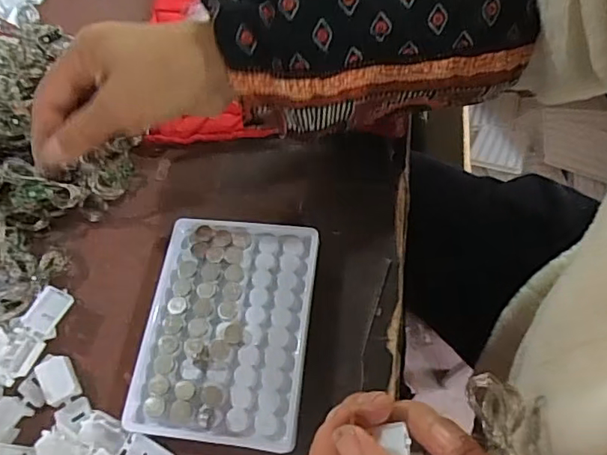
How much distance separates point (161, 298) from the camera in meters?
0.332

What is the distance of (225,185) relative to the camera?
38.0cm

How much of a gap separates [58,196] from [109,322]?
9.5 cm

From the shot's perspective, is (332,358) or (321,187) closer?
(332,358)

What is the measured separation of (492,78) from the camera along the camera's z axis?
1.032ft

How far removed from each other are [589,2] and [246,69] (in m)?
0.177

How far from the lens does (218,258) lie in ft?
1.096

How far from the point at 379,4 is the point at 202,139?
0.171 m

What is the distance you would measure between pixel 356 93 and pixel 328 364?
0.157 meters

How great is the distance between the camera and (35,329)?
1.069ft

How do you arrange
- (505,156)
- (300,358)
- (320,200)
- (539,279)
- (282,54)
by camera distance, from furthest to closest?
(505,156)
(539,279)
(320,200)
(300,358)
(282,54)

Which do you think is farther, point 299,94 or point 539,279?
point 539,279

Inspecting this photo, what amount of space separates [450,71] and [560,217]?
28.1cm

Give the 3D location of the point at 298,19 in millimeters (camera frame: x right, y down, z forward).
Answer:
(-3, -109, 274)

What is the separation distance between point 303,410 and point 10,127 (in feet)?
0.876

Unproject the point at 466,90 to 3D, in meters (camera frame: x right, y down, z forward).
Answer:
(0.098, -0.082, 0.320)

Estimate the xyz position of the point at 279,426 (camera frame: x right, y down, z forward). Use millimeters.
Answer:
(-13, 107, 292)

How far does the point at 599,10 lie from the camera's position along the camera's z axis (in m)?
0.266

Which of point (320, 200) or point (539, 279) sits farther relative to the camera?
point (539, 279)

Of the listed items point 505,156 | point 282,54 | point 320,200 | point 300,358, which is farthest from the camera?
point 505,156

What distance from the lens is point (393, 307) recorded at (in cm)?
32.8

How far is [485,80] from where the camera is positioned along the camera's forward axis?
315mm

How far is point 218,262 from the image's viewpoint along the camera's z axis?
1.092 ft
